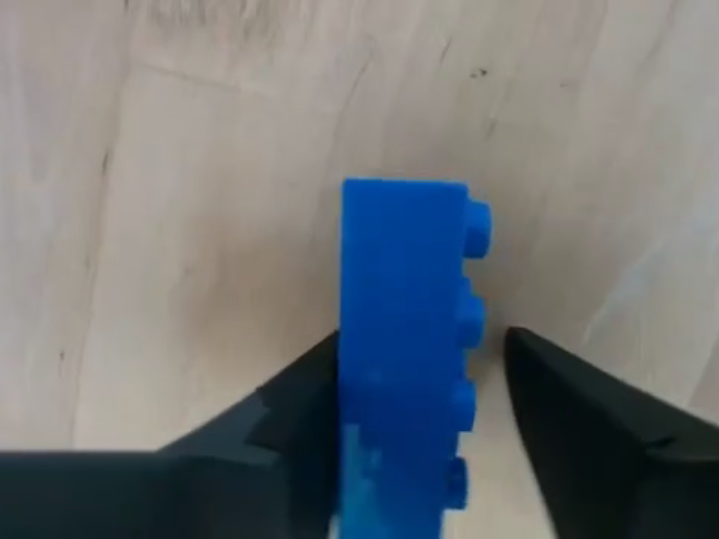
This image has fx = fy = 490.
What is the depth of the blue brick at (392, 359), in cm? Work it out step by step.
True size ~ 2.1 cm
Edges: (337, 358), (464, 361)
Size in pixels = sqrt((464 - 337)**2 + (361 - 358)**2) = 127 px
Depth = focal length * true size / size in pixels = 490 * 2.1 / 127 = 8.1 cm
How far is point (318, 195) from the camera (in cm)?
10.3
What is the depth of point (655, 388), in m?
0.107
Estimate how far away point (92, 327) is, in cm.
11.1
